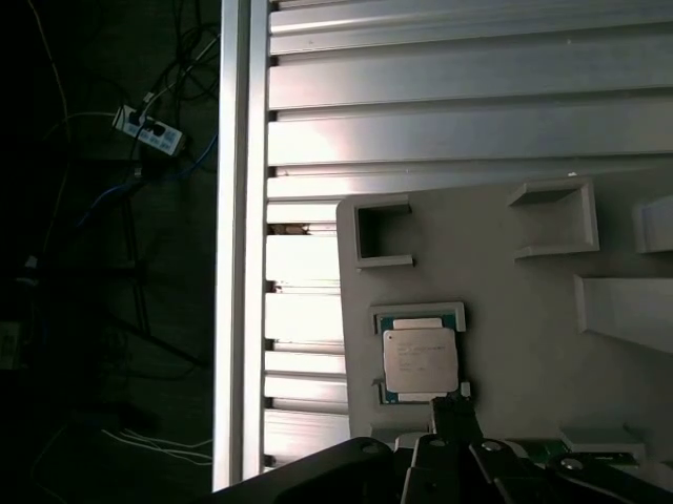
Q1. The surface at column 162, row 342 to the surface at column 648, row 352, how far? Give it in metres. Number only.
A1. 1.170

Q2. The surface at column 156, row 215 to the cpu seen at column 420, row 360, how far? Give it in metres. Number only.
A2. 1.143

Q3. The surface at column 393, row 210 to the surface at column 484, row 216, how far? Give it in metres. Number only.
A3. 0.058

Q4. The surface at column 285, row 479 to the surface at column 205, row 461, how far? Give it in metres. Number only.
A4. 1.216

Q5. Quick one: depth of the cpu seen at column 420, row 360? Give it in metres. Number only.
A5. 0.246

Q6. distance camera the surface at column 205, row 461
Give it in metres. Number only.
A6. 1.143

